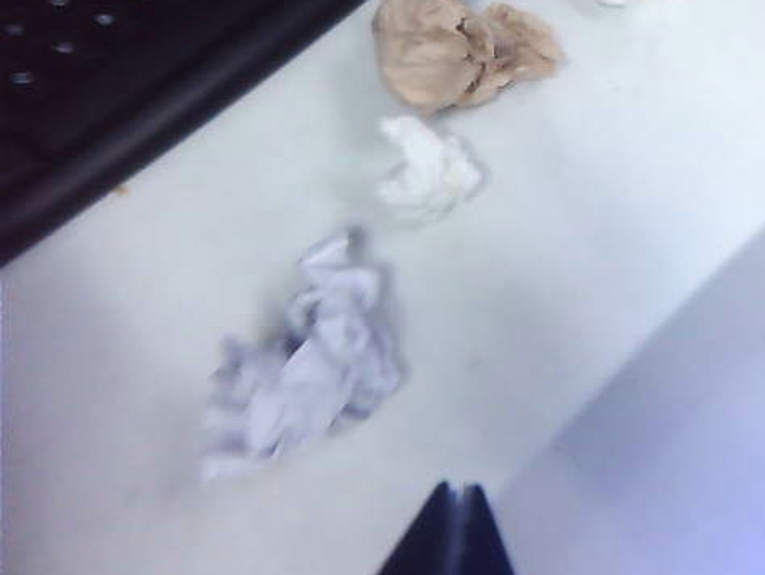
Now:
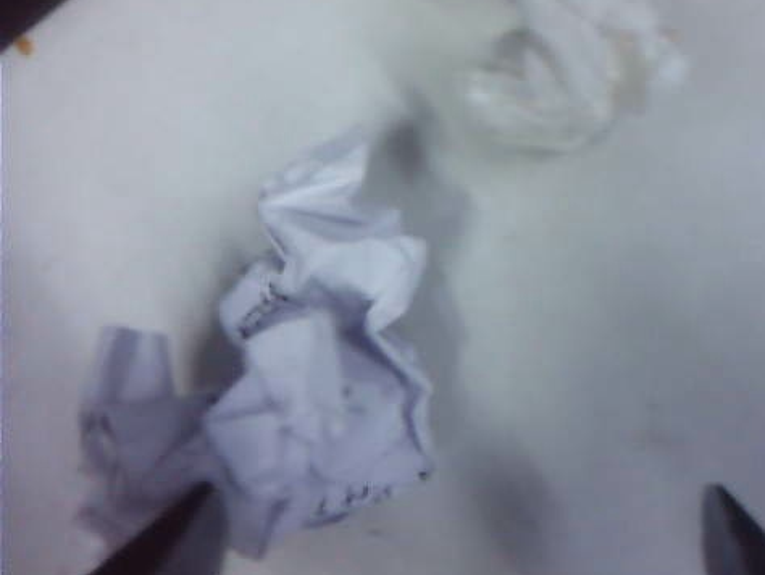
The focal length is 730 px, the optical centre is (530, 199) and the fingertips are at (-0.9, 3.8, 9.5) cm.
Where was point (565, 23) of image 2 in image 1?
[422, 158]
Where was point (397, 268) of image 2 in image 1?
[369, 283]
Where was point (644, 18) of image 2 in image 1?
[460, 155]
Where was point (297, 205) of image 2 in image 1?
[318, 262]
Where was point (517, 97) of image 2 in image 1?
[401, 191]
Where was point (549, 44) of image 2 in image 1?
[415, 167]
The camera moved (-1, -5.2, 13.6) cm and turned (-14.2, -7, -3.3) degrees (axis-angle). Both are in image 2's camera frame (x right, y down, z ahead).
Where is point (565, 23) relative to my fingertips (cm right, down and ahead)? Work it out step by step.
In image 1: (422, 158)
Lens distortion: small
With the camera's turn undone = (422, 158) rotated by (14.2, 7, 3.3) degrees = (517, -33)
Parallax in y = -33 − 23 = -56 px
Pixels from centre = -33 − 199 = -232 px
Depth = (focal length × move down − pixels from centre × move ahead) ÷ parallax = (730 × (-5.2) − (-232) × 13.6) ÷ (-56) = (-3796 − (-3155.2)) ÷ (-56) = -640.8 ÷ (-56) = 11.4 cm
Right of the camera = (x − centre x) × depth ÷ focal length = (565 − 530) × 11.4 ÷ 730 = 0.5 cm
Down from the camera = (y − centre y) × depth ÷ focal length = (23 − 199) × 11.4 ÷ 730 = -2.7 cm
From the fingertips = (right, down, depth) − fingertips = (0.5, -2.7, 11.4) − (-0.9, 3.8, 9.5) = (1.4, -6.5, 1.9) cm
Between the fingers? no
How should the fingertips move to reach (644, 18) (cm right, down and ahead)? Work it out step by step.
In image 1: (460, 155)
Lens distortion: small
With the camera's turn undone = (460, 155) rotated by (14.2, 7, 3.3) degrees = (557, -34)
Parallax in x = 557 − 644 = -87 px
Pixels from centre = 557 − 530 = 27 px
Depth = (focal length × move right − pixels from centre × move ahead) ÷ parallax = (730 × (-1) − 27 × 13.6) ÷ (-87) = (-730 − 367.2) ÷ (-87) = -1097.2 ÷ (-87) = 12.6 cm
Right of the camera = (x − centre x) × depth ÷ focal length = (644 − 530) × 12.6 ÷ 730 = 2.0 cm
Down from the camera = (y − centre y) × depth ÷ focal length = (18 − 199) × 12.6 ÷ 730 = -3.1 cm
From the fingertips = (right, down, depth) − fingertips = (2.0, -3.1, 12.6) − (-0.9, 3.8, 9.5) = (2.9, -6.9, 3.1) cm
Between the fingers? no
